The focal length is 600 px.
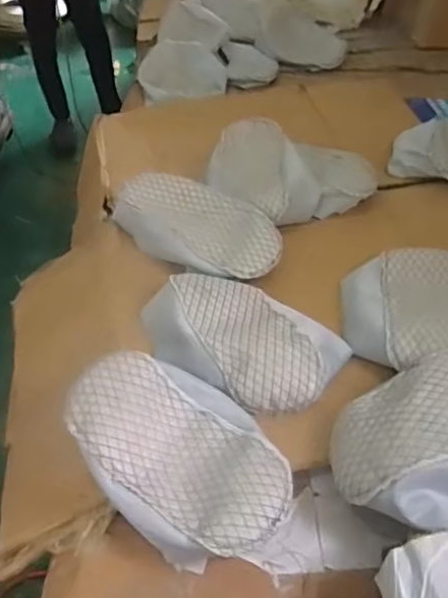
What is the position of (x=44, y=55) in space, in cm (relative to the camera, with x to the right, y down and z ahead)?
(-77.5, -105.0, 252.5)

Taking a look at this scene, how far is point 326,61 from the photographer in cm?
168.4

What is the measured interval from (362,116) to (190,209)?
1.930 feet

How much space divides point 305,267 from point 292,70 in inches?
28.75

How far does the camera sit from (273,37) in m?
1.688

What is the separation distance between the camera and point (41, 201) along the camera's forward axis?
2368 mm

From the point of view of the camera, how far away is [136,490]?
733 mm

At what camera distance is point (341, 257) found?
4.172 feet

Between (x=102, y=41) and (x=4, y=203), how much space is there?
2.901 feet

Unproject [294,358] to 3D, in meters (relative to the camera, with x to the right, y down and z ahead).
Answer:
(0.100, 0.083, 0.852)

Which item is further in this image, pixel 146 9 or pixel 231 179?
pixel 146 9

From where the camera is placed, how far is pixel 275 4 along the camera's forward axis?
1673mm

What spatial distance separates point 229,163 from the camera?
121.5 cm

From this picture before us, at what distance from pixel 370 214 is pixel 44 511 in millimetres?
831

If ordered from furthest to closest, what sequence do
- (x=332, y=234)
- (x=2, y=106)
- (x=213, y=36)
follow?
1. (x=2, y=106)
2. (x=213, y=36)
3. (x=332, y=234)

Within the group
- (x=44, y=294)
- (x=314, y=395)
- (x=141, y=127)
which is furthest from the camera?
(x=141, y=127)

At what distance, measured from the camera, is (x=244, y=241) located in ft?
3.428

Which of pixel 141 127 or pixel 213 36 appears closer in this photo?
pixel 141 127

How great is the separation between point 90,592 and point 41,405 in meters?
0.363

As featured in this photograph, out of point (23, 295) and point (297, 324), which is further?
point (23, 295)

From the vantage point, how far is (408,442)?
2.351ft

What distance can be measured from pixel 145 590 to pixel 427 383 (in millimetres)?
428

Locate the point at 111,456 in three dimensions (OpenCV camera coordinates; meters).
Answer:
(-0.140, 0.195, 0.753)
